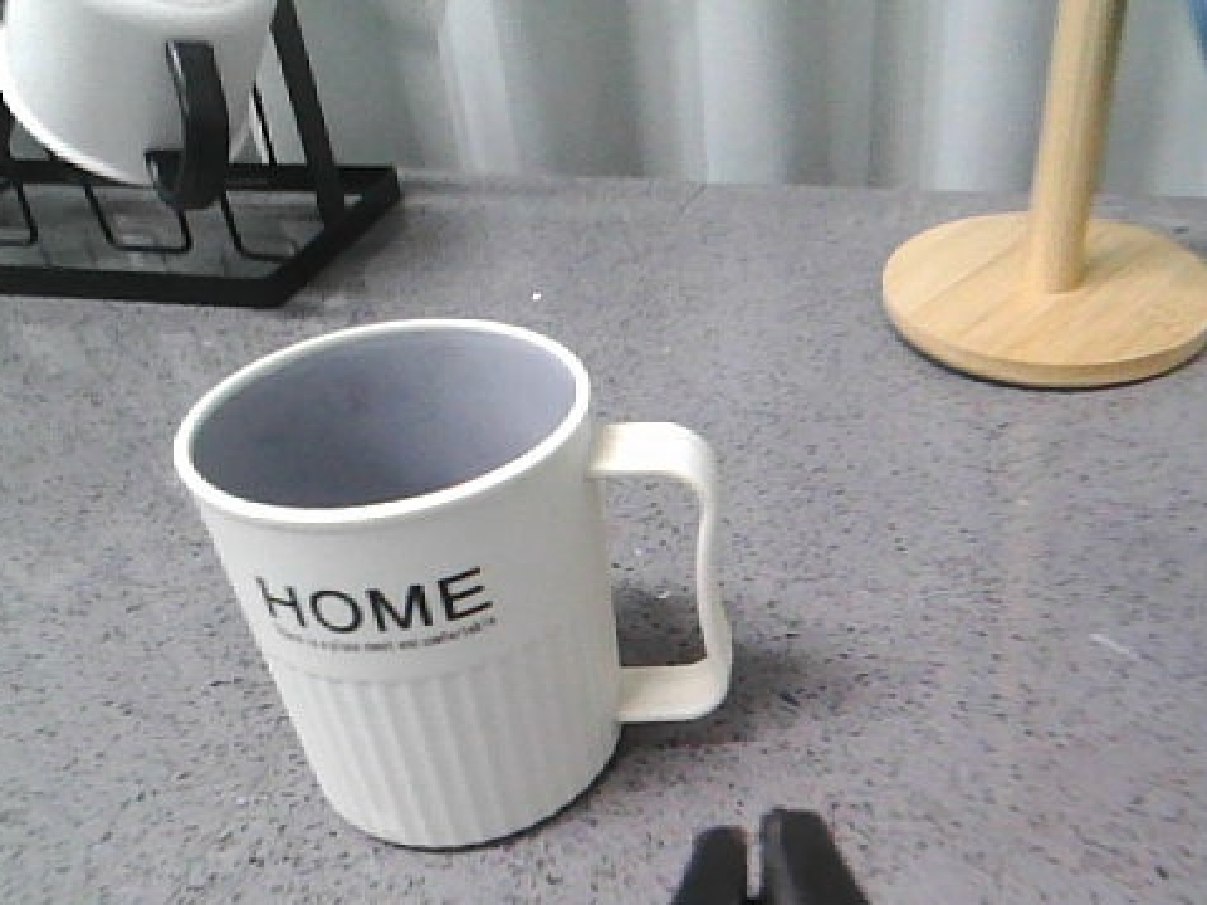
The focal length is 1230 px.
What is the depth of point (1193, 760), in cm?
29.7
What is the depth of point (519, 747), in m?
0.271
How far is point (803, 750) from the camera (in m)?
0.306
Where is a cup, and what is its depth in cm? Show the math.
Pixel: (391, 478)
Opposite edges: (382, 326), (590, 784)
Span in the image = √((590 - 382)² + (784 - 326)²) = 503 px
True span ≈ 11.6 cm
Depth = focal length · true span / span in the image = 1230 · 11.6 / 503 = 28.4 cm
